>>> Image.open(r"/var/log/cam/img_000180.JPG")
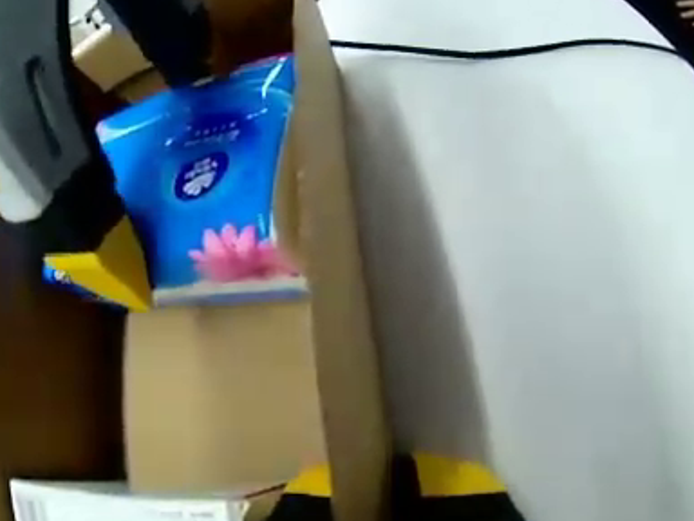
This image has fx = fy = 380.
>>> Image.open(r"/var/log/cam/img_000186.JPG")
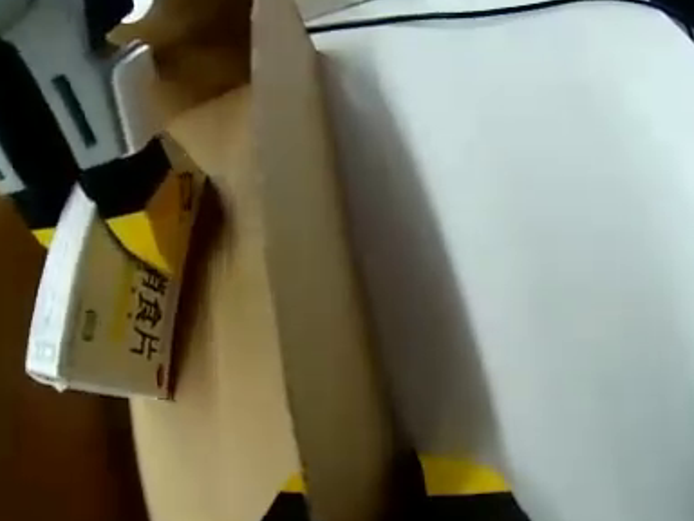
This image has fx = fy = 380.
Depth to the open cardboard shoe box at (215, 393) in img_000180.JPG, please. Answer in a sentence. Looking through the camera, the open cardboard shoe box at (215, 393) in img_000180.JPG is about 5.6 inches away.
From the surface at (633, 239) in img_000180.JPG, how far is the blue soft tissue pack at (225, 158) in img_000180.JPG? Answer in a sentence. distance from the surface at (633, 239) in img_000180.JPG to the blue soft tissue pack at (225, 158) in img_000180.JPG is roughly 6.6 inches
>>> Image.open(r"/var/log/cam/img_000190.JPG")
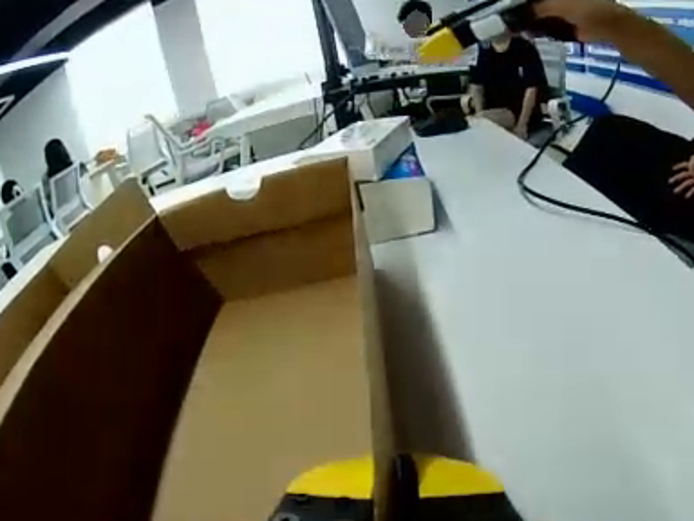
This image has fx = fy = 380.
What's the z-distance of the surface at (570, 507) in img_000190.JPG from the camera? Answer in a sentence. The camera sees the surface at (570, 507) in img_000190.JPG at a depth of 4.4 inches.
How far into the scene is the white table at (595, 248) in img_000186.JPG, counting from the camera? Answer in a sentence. The white table at (595, 248) in img_000186.JPG has a depth from the camera of 4.9 inches.
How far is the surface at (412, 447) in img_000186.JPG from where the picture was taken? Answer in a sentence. The distance from the camera to the surface at (412, 447) in img_000186.JPG is 4.7 inches.
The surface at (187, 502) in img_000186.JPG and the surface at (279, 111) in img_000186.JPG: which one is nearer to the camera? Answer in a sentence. For the surface at (187, 502) in img_000186.JPG versus the surface at (279, 111) in img_000186.JPG, closer to the camera is the surface at (279, 111) in img_000186.JPG.
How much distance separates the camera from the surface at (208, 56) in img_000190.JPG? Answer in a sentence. The distance from the camera to the surface at (208, 56) in img_000190.JPG is 158.5 inches.
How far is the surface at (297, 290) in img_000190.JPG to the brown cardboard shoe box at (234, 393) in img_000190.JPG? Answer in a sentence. Taking depth into account, the surface at (297, 290) in img_000190.JPG and the brown cardboard shoe box at (234, 393) in img_000190.JPG are 4.1 inches apart.
